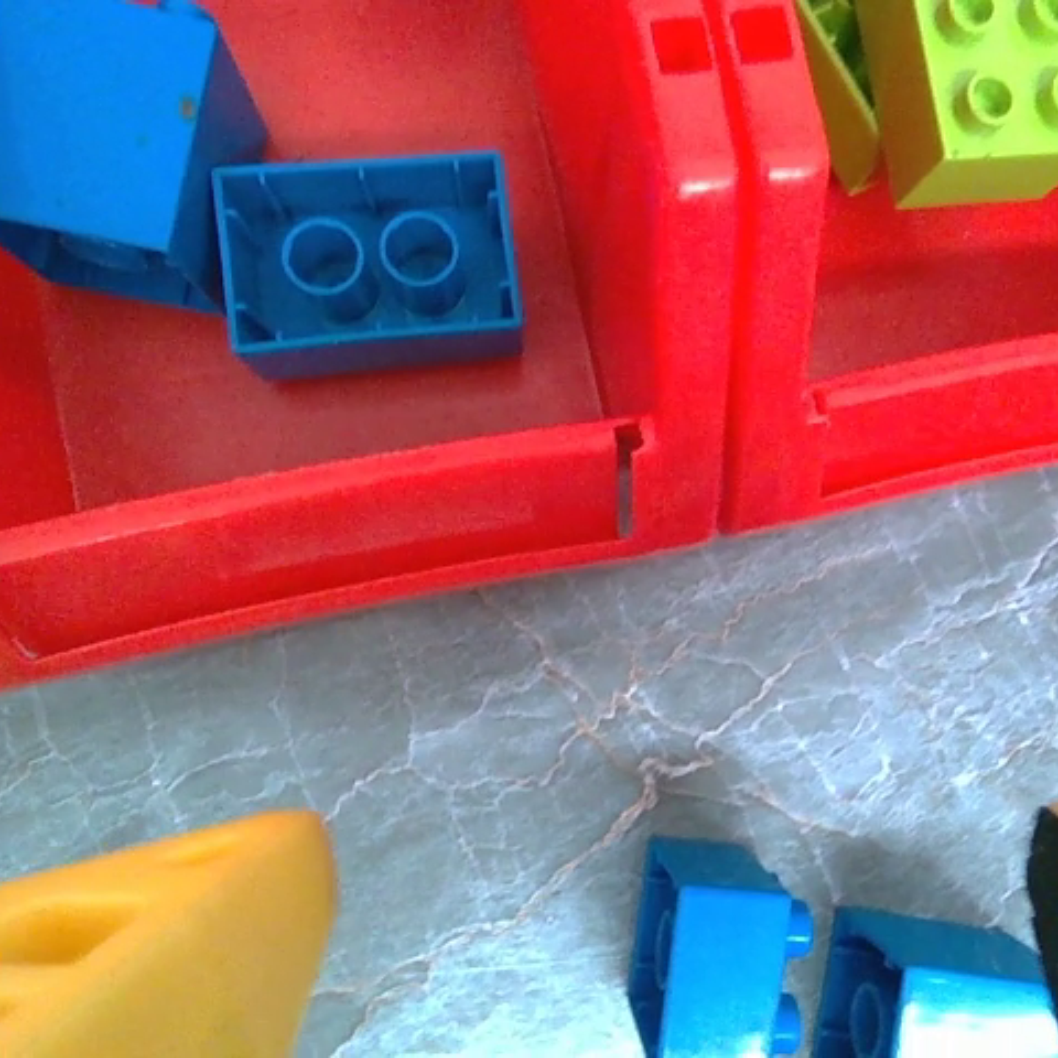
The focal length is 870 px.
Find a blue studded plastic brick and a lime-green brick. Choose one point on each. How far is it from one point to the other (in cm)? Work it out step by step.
Blue studded plastic brick: at (360, 265), depth ≈ 14.4 cm
Lime-green brick: at (988, 93), depth ≈ 14.4 cm
Gap in the image plane ≈ 10.9 cm
Depth gap = 14.4 − 14.4 = 0.0 cm
Total distance = √(gap in the image plane² + depth gap²) = √(10.9² + 0.0²) = 10.9 cm
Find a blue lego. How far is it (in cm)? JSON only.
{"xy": [719, 924], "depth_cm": 14.0}
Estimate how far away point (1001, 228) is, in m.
0.192
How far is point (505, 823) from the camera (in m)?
0.166
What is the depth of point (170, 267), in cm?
14.9
